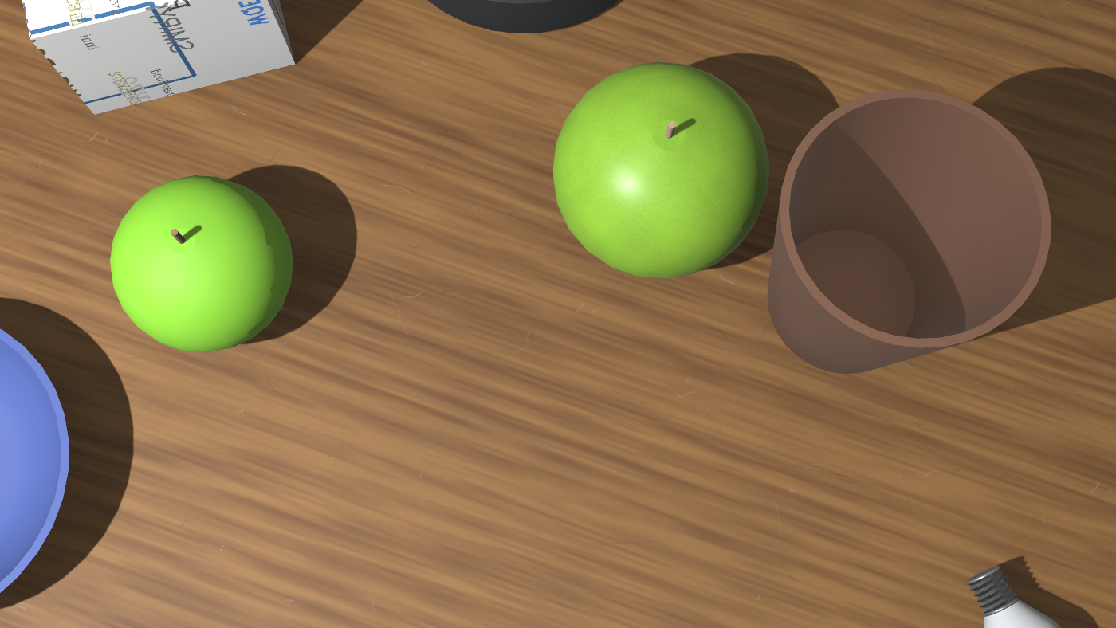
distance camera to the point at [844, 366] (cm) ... 50.5
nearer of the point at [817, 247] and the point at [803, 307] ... point at [803, 307]
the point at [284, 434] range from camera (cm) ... 52.5
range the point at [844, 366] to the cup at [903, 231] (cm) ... 6.2
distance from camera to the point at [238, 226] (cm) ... 48.6
